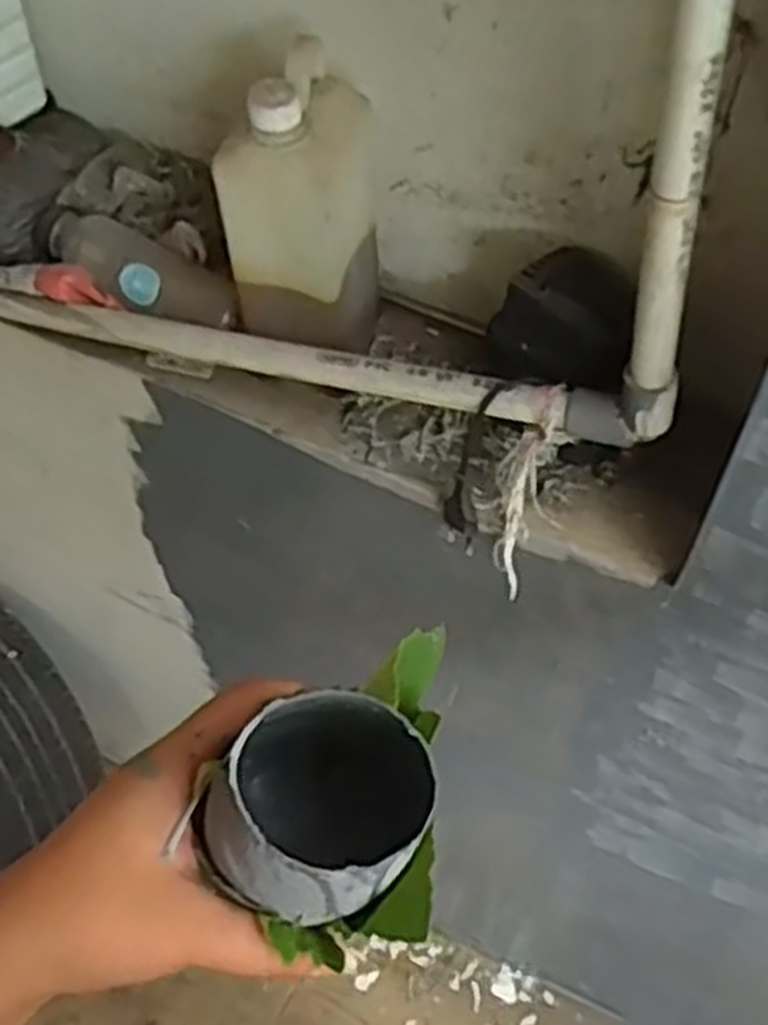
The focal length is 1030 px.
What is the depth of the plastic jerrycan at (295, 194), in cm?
63.4
